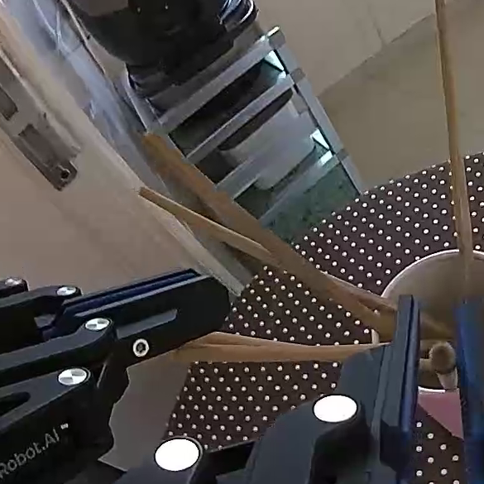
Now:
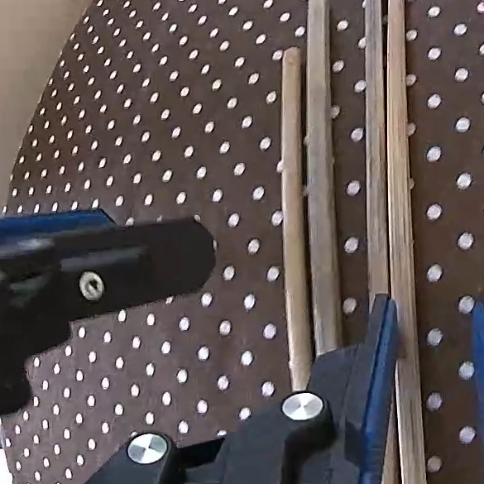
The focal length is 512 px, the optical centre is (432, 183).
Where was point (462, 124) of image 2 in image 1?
hidden
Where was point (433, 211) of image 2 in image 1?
hidden
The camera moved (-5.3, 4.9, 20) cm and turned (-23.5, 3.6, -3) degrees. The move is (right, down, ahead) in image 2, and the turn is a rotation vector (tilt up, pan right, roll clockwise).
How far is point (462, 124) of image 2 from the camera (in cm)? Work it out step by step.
In image 1: hidden, so can't triangulate
Depth ≈ 14.2 cm
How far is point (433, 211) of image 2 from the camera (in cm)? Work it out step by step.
In image 1: hidden, so can't triangulate
Depth ≈ 13.5 cm
